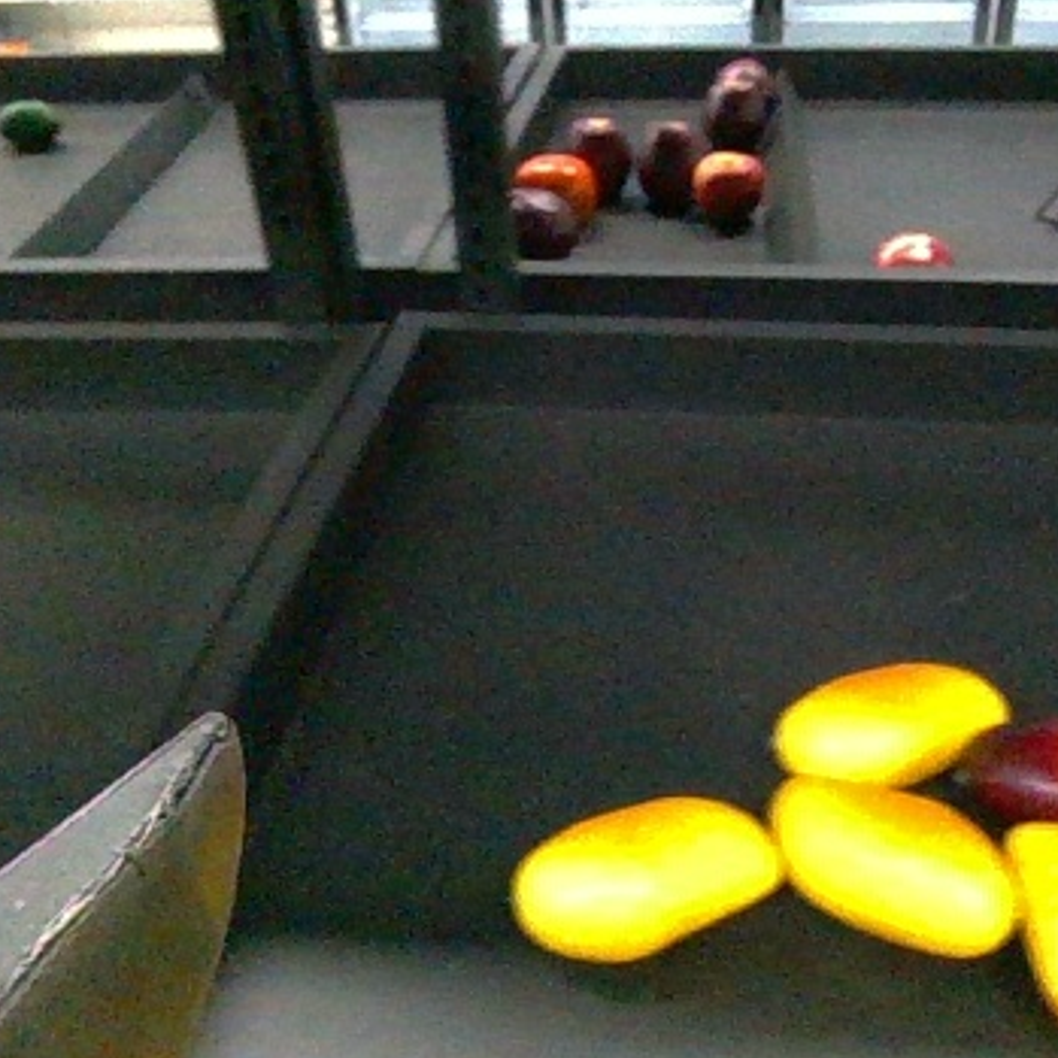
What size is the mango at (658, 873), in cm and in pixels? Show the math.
True size ≈ 12.1 cm
Opposite edges: (517, 921), (767, 838)
Size in the image = √((767 - 517)² + (921 - 838)²) = 263 px
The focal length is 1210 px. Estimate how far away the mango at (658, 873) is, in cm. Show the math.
Depth = focal length × true size / size in the image = 1210 × 12.1 / 263 = 55.7 cm
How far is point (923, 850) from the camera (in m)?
0.53
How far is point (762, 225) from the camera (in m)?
1.24
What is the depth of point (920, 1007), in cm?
52.0
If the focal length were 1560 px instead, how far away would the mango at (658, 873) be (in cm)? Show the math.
Depth = focal length × true size / size in the image = 1560 × 12.1 / 263 = 71.8 cm
